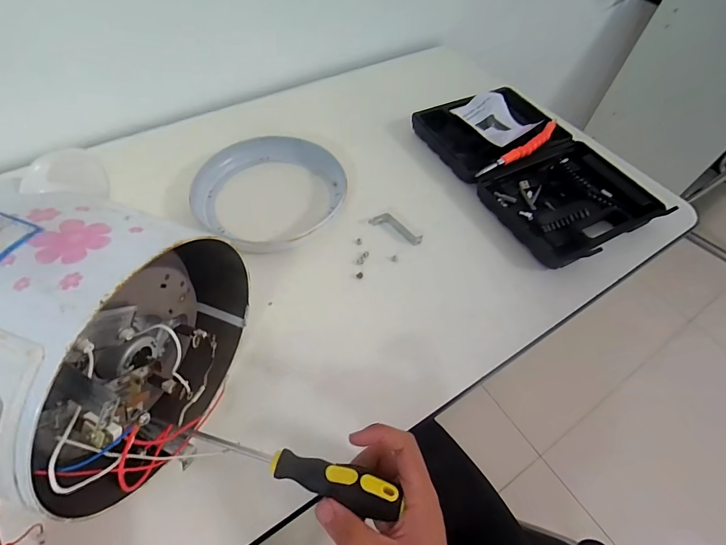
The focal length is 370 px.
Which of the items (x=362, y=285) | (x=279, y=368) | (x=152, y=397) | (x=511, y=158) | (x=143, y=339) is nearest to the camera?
(x=143, y=339)

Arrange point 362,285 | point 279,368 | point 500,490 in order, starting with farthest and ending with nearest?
point 500,490, point 362,285, point 279,368

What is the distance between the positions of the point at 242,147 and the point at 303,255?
0.709 ft

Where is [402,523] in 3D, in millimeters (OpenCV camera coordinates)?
(29, 183, 273)

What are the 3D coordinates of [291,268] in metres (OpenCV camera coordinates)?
(-0.087, -0.005, 0.454)

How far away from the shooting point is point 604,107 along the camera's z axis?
1111 millimetres

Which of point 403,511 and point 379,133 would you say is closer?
point 403,511

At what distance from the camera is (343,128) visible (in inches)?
23.94

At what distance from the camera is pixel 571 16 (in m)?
0.981

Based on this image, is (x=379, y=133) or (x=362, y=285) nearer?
(x=362, y=285)

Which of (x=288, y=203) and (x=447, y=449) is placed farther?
(x=447, y=449)

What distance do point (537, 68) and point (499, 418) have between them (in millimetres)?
1009

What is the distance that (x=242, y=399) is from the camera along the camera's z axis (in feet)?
1.233

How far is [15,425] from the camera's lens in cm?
18.2

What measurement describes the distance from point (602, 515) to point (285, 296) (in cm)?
120.9

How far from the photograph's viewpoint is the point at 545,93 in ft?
3.709

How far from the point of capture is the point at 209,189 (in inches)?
20.76

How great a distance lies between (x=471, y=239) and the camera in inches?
19.63

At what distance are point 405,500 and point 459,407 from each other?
898 millimetres

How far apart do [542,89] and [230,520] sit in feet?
4.212

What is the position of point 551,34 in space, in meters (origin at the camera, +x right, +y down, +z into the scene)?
(0.520, -0.654, 1.029)

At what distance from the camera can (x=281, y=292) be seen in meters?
0.441

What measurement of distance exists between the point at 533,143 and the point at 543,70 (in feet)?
2.409
